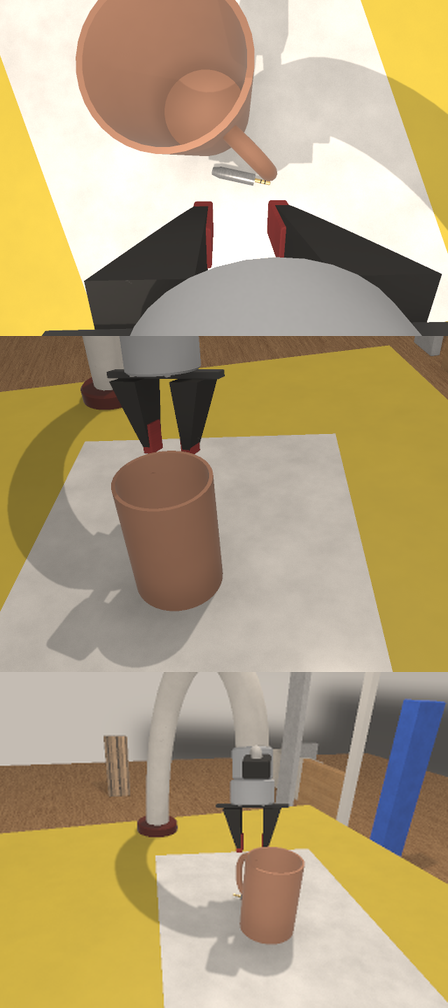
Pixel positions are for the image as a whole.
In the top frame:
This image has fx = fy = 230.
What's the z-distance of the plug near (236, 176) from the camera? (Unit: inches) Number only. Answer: 7.8
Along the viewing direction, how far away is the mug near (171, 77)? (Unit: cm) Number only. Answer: 19.3
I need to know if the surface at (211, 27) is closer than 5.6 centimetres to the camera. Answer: no
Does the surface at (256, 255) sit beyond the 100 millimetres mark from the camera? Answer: yes
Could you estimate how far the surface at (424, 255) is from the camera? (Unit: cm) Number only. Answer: 19.7
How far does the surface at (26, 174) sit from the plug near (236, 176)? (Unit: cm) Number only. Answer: 20.5
